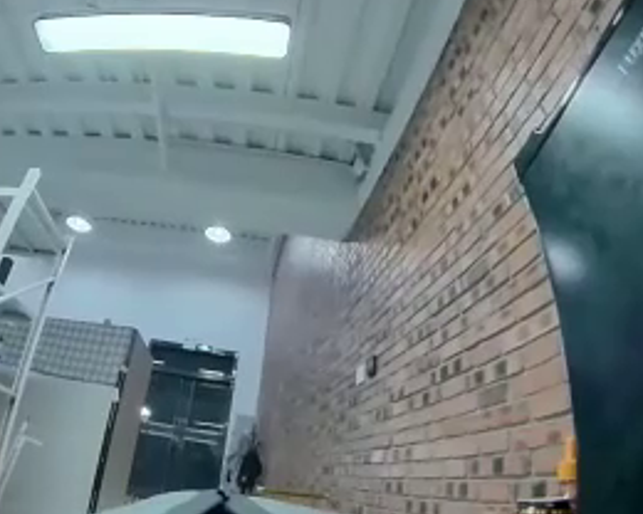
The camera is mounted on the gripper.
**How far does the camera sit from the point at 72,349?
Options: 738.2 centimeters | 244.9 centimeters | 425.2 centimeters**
244.9 centimeters

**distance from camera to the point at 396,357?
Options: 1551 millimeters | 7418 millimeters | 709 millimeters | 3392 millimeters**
1551 millimeters

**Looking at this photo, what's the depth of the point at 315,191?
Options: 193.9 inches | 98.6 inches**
98.6 inches

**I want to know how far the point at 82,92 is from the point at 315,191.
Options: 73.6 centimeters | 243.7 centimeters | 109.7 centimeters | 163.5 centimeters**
163.5 centimeters

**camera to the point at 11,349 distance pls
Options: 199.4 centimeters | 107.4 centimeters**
199.4 centimeters

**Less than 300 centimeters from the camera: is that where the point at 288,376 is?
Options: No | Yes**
No

